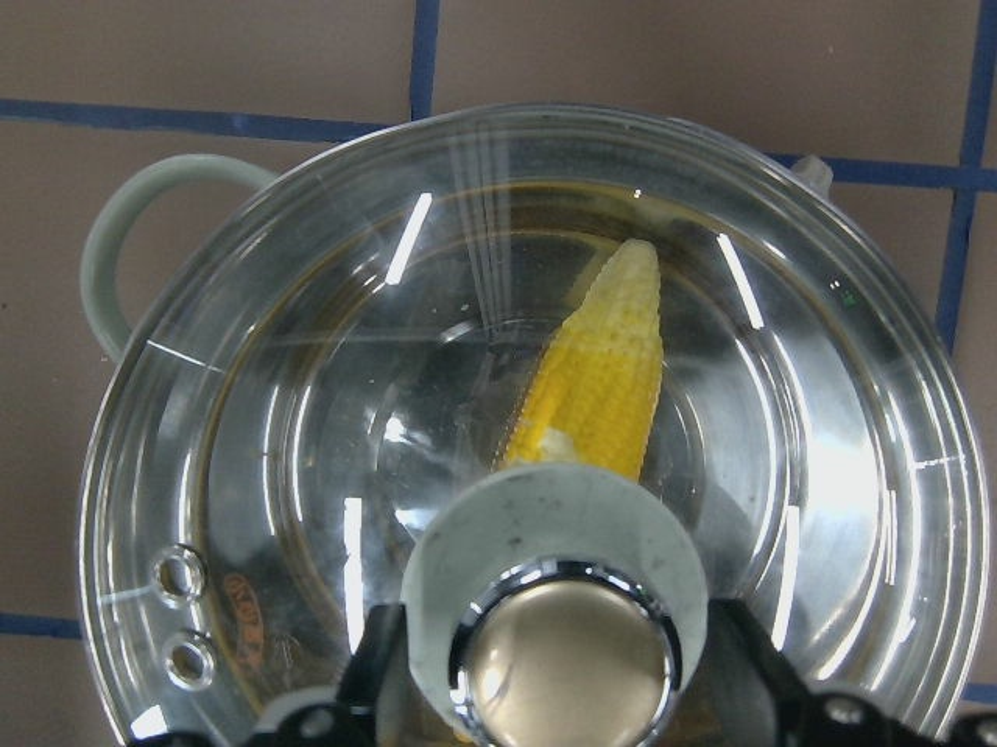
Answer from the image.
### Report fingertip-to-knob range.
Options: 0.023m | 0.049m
0.023m

